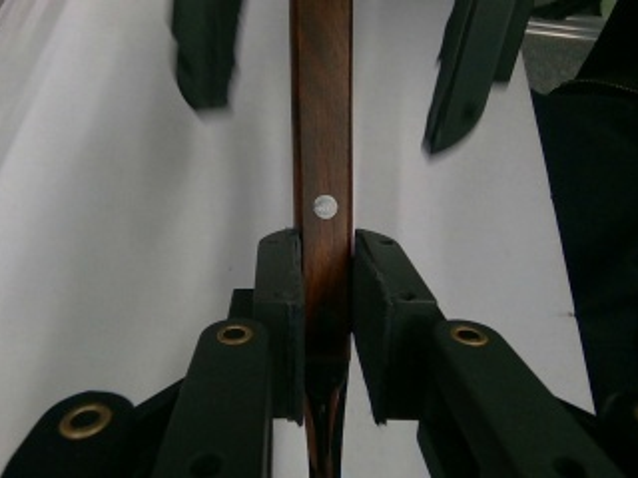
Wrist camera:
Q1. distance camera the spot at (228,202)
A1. I'd estimate 17.2 cm.

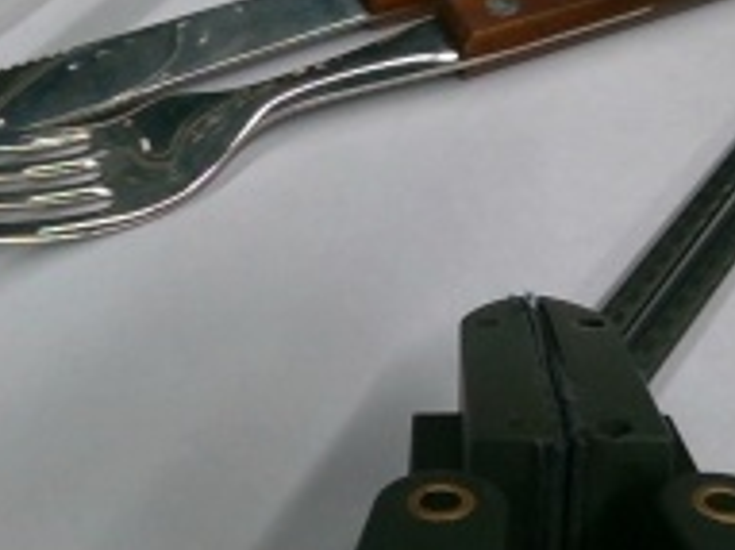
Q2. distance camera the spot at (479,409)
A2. I'd estimate 7.9 cm.

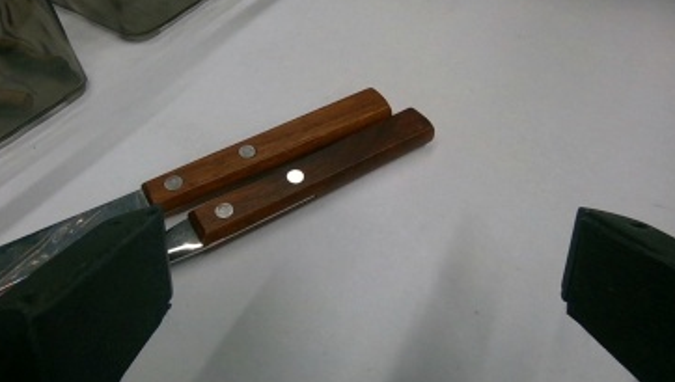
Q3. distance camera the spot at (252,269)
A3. I'd estimate 12.8 cm.

